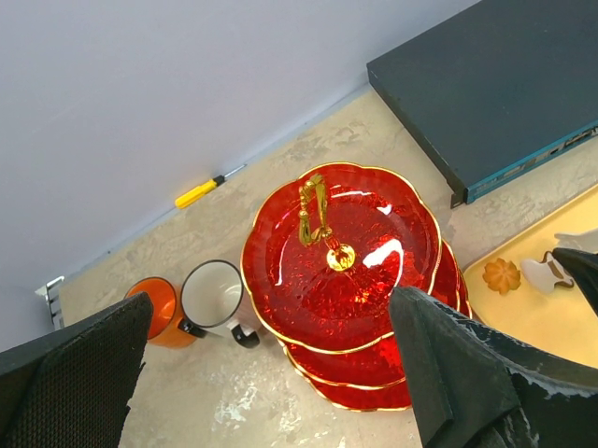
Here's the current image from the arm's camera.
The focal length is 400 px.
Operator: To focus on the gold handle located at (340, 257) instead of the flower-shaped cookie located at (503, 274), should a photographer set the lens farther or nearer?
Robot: nearer
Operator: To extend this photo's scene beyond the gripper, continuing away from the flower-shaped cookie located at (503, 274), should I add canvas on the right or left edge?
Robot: left
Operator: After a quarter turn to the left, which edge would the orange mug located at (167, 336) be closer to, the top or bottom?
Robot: bottom
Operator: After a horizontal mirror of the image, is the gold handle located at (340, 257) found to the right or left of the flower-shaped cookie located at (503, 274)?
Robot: right
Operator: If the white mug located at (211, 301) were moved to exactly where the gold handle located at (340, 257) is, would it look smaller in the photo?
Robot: no
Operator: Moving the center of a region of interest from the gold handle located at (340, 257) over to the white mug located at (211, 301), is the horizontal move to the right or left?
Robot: left
